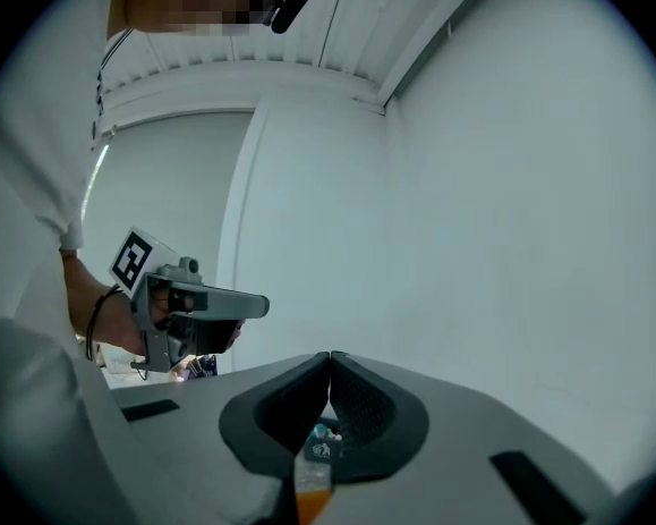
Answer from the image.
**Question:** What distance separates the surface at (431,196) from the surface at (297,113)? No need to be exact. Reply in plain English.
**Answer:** Approximately 1110 millimeters.

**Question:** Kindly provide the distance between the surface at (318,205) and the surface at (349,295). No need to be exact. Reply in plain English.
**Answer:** Roughly 576 millimeters.

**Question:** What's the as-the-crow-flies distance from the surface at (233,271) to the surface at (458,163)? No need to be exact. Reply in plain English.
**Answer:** Straight line: 1291 millimeters.

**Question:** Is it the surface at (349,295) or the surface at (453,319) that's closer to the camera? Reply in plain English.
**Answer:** The surface at (453,319), I think.

